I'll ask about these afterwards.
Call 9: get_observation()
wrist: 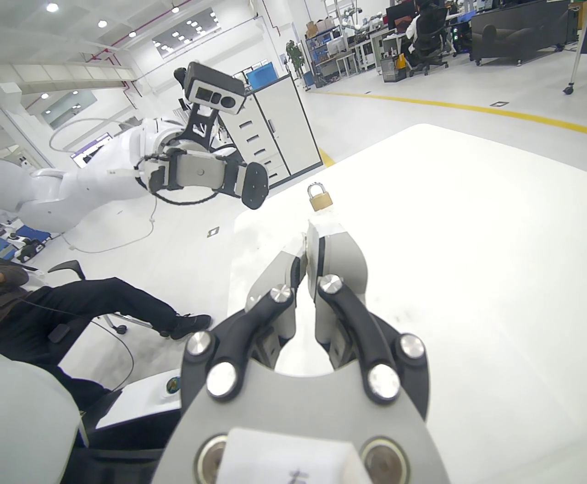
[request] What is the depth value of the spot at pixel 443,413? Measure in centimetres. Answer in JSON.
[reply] {"answer_cm": 17.7}
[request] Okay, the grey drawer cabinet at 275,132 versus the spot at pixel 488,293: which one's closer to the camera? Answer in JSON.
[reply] {"answer": "spot at pixel 488,293"}
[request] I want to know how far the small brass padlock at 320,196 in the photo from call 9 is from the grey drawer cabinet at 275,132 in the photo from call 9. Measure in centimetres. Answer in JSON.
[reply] {"answer_cm": 198.7}
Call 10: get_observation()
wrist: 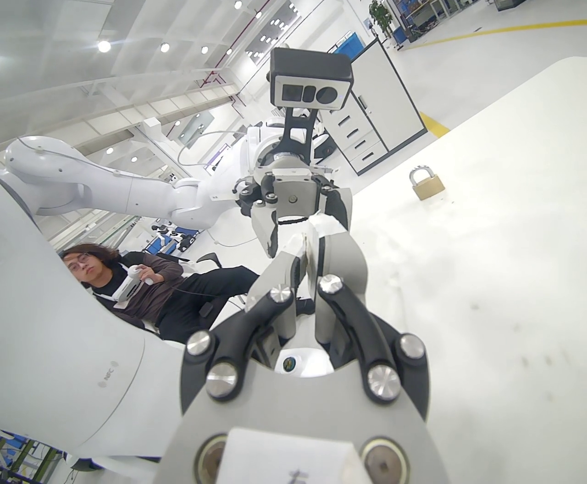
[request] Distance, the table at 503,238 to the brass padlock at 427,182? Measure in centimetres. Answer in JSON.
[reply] {"answer_cm": 16.1}
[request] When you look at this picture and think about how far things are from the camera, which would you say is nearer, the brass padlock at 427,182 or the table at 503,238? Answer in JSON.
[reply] {"answer": "table"}
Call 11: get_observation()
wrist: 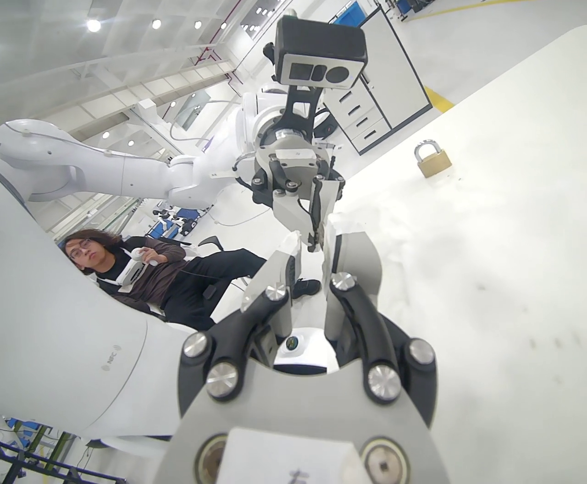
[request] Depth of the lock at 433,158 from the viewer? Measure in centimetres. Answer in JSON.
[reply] {"answer_cm": 36.3}
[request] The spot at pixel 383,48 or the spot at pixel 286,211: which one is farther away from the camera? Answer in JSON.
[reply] {"answer": "spot at pixel 383,48"}
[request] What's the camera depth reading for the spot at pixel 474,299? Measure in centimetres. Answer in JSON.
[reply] {"answer_cm": 22.0}
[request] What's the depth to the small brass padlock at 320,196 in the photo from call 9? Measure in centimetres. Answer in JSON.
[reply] {"answer_cm": 48.0}
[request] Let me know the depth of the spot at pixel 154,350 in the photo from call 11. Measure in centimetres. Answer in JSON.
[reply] {"answer_cm": 38.1}
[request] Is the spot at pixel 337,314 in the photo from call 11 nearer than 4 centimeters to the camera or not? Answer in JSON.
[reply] {"answer": false}
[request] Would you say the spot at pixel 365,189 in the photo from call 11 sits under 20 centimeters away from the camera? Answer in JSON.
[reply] {"answer": false}
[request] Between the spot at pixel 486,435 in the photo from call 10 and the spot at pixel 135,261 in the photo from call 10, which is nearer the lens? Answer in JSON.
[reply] {"answer": "spot at pixel 486,435 in the photo from call 10"}
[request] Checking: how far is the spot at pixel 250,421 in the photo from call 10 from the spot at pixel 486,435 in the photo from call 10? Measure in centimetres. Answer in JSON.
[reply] {"answer_cm": 23.1}
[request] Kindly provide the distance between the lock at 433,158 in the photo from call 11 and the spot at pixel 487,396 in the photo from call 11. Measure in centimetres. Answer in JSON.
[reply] {"answer_cm": 33.2}
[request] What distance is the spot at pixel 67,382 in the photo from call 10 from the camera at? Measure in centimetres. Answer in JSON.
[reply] {"answer_cm": 27.4}
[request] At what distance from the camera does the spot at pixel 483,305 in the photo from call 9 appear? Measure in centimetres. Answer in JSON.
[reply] {"answer_cm": 22.6}
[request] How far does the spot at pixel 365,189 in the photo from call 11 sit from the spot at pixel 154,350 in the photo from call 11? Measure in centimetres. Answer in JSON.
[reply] {"answer_cm": 53.6}
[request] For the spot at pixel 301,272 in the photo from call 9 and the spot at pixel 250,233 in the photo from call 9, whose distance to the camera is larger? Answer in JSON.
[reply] {"answer": "spot at pixel 250,233 in the photo from call 9"}
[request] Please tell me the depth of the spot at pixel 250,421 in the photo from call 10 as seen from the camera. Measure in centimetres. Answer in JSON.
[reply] {"answer_cm": 5.5}
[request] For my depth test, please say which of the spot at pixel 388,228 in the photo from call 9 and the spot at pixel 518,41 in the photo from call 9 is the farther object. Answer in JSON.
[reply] {"answer": "spot at pixel 518,41 in the photo from call 9"}
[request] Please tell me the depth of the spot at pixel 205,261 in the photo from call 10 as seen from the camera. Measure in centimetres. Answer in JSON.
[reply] {"answer_cm": 150.1}
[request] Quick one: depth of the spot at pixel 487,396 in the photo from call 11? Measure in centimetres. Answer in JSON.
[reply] {"answer_cm": 16.6}
